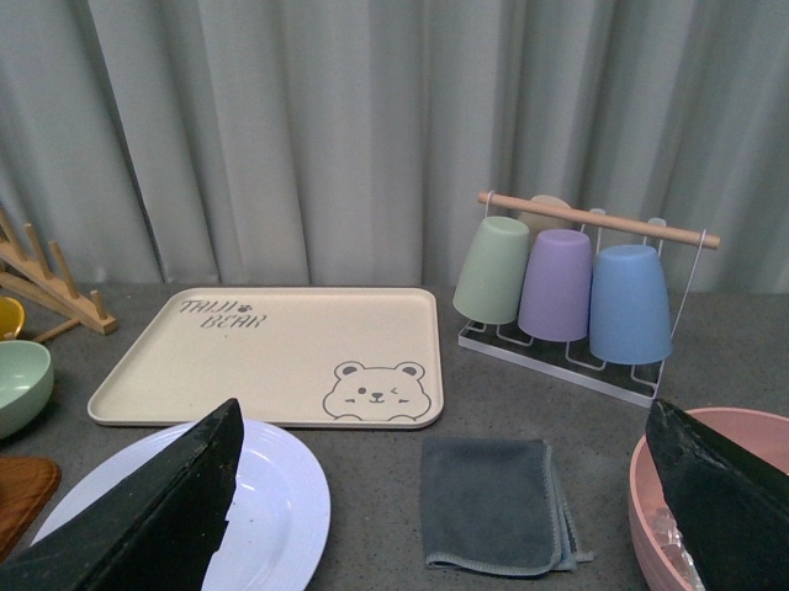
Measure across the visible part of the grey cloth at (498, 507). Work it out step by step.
Physical size: about 12.2 cm
Opposite edges: (420, 505), (567, 509)
Size in the image = sqrt((567 - 420)^2 + (509 - 505)^2) = 147 px
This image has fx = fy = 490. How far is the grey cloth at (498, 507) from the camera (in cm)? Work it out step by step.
Distance = focal length * physical size / size in the image = 490 * 12.2 / 147 = 40.7 cm
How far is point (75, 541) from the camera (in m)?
0.062
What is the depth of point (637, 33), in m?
0.603
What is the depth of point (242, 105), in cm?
61.1
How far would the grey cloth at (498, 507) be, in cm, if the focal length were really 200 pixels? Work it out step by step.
Distance = focal length * physical size / size in the image = 200 * 12.2 / 147 = 16.6 cm
